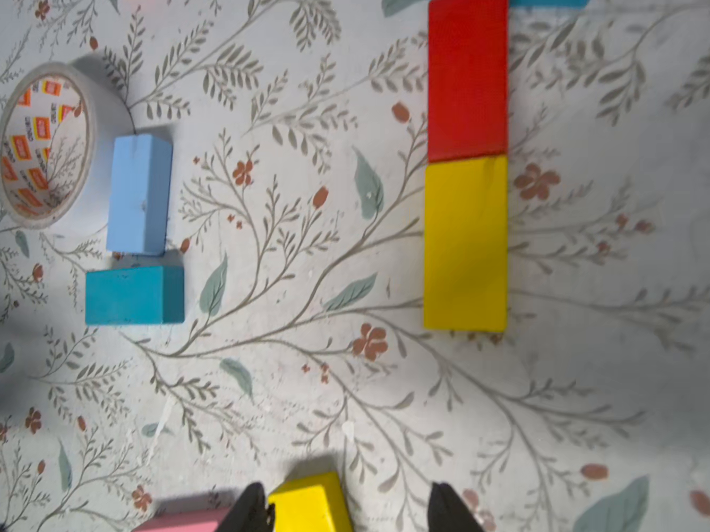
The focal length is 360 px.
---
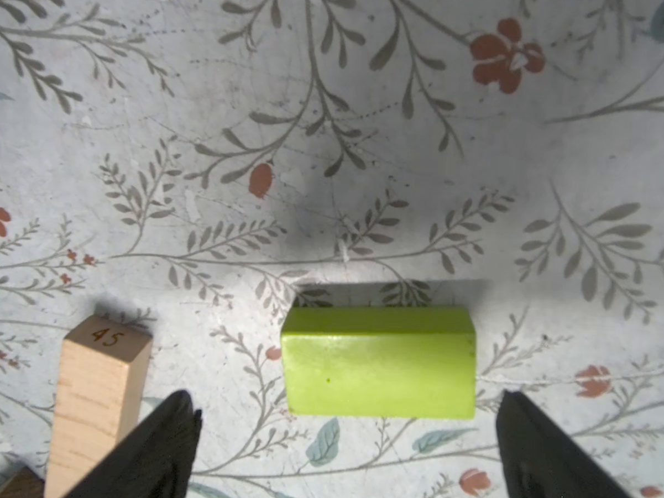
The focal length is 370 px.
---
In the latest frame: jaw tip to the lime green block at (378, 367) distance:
2 centimetres
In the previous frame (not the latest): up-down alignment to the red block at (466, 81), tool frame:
10 centimetres up
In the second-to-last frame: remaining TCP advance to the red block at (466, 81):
9 centimetres
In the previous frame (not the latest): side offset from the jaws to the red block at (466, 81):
4 centimetres right
